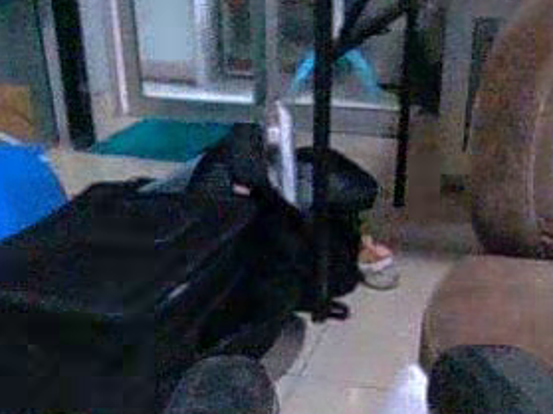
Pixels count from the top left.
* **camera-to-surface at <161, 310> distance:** 1.070m
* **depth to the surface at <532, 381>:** 0.086m
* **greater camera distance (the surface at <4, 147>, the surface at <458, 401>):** The surface at <4, 147>
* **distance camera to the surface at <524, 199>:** 0.837m
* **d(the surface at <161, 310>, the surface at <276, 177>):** 0.478m
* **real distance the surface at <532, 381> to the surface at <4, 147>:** 1.500m
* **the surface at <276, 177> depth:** 1.482m
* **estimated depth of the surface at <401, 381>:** 0.673m
